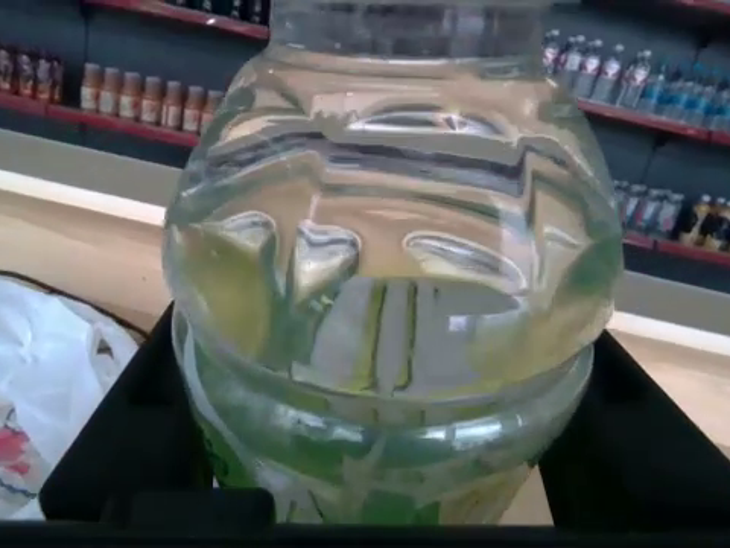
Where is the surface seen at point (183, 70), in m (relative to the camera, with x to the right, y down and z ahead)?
(-0.646, -0.721, 1.720)

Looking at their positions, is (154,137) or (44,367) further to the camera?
(154,137)

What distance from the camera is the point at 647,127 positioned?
1.675 metres

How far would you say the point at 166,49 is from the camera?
169.6cm

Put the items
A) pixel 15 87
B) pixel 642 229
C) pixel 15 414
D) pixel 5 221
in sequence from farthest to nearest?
1. pixel 642 229
2. pixel 15 87
3. pixel 5 221
4. pixel 15 414

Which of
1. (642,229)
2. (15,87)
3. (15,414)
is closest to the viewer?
(15,414)

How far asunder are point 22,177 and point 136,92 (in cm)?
139.8

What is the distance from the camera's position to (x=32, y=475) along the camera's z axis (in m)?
0.342

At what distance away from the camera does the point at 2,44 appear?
144.6cm

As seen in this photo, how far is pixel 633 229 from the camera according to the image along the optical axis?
68.09 inches

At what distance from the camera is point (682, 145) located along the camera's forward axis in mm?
1723

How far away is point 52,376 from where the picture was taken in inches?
15.16

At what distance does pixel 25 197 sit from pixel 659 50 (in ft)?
5.953

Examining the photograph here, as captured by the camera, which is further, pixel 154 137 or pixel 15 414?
pixel 154 137

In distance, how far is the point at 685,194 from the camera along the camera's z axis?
1775mm

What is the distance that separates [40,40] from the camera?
166.3cm

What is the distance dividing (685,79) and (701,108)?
0.110 metres

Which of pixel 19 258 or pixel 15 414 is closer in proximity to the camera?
pixel 15 414

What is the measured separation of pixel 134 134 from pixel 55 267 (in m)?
1.218

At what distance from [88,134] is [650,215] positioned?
1905 millimetres

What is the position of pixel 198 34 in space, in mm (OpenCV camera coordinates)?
(-579, -831, 1682)

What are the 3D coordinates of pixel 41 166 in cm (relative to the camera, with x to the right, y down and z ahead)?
(-29.4, -9.8, 43.1)

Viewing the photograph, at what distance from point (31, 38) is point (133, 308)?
5.445 ft
